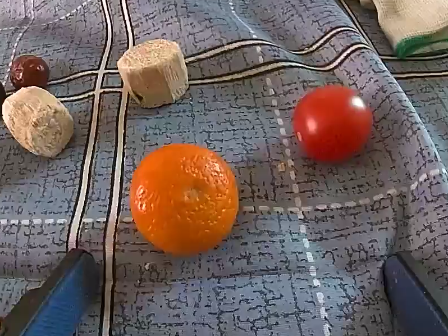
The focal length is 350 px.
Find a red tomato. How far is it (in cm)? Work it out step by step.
Location: (333, 122)
Endpoints: (315, 89), (350, 156)
Apparent size = sqrt((350 - 315)**2 + (156 - 89)**2) = 76 px
Physical size ~ 2.8 cm
Distance from the camera = focal length * physical size / apparent size = 350 * 2.8 / 76 = 12.9 cm
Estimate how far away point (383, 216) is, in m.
0.118
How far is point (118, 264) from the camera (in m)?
0.111
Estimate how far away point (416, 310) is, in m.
0.080
